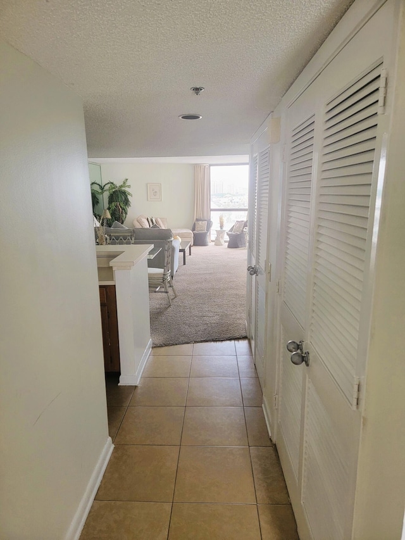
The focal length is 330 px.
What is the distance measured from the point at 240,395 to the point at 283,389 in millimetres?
876

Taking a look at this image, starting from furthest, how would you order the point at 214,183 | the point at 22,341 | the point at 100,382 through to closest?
1. the point at 214,183
2. the point at 100,382
3. the point at 22,341

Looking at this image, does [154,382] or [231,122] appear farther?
[154,382]

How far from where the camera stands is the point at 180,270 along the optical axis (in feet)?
21.7

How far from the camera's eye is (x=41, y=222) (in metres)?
1.21

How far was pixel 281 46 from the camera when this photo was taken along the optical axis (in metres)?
1.07

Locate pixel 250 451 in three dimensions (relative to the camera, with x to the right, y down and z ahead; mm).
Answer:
(293, 1094, 2010)

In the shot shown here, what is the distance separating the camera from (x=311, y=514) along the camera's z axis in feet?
4.17

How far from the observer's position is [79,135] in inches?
62.6

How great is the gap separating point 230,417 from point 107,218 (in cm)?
727

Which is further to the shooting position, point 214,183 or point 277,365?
point 214,183

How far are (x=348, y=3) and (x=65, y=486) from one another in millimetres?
1906

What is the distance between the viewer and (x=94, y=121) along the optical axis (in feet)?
6.67

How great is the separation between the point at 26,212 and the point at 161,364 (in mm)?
2261

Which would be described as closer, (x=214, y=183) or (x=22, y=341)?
(x=22, y=341)

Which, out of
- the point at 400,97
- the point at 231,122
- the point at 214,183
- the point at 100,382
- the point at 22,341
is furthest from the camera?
the point at 214,183

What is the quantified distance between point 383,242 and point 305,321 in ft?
2.16

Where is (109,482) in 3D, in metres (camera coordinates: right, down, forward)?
(-0.50, 1.15, 1.79)

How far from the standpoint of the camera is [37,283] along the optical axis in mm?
1177

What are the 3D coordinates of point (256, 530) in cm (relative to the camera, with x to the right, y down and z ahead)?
(25, 119, 151)

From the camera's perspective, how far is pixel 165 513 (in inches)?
63.4

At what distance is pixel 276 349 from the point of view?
192cm

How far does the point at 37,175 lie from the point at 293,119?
3.56 feet
